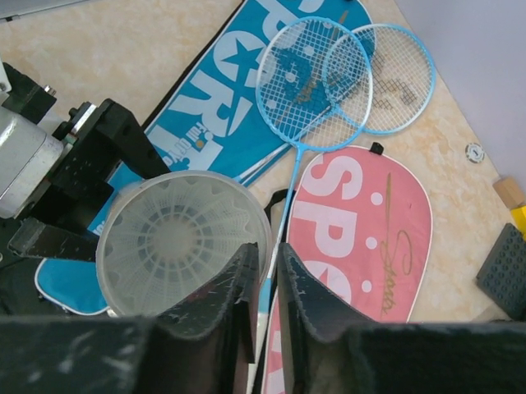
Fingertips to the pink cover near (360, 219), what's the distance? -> Around 0.426m, I'd say.
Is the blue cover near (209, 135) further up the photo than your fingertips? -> Yes.
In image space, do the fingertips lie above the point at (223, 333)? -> Yes.
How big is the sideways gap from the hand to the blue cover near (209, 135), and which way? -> 0.096m left, roughly.
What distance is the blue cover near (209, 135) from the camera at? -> 0.552m.
